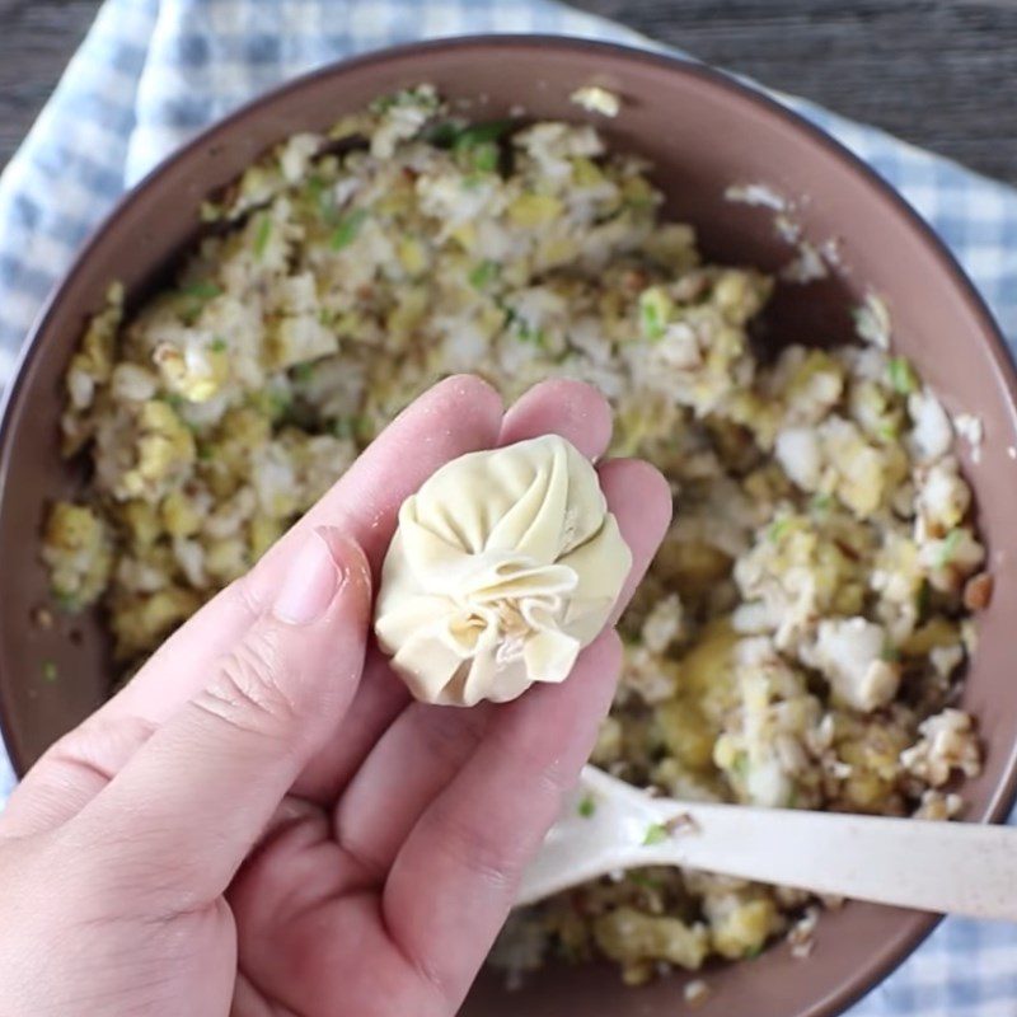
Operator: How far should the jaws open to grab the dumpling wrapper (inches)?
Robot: 1.4 in
